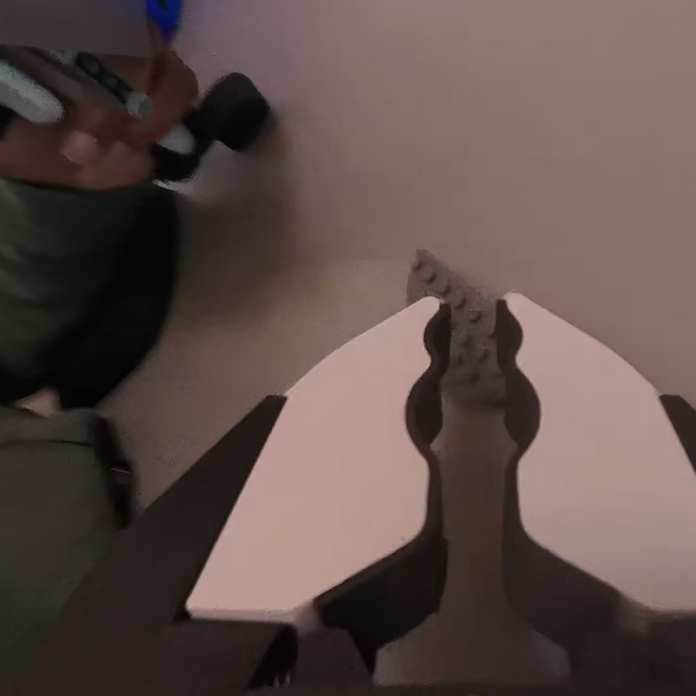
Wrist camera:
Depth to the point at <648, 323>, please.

12.6 centimetres

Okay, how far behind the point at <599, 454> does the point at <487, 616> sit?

7.5 centimetres

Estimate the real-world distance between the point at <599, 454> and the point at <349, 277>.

16.3 centimetres

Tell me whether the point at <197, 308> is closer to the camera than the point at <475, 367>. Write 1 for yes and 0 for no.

0

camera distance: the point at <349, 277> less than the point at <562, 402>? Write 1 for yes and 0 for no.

0

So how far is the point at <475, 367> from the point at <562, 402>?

7.9 centimetres

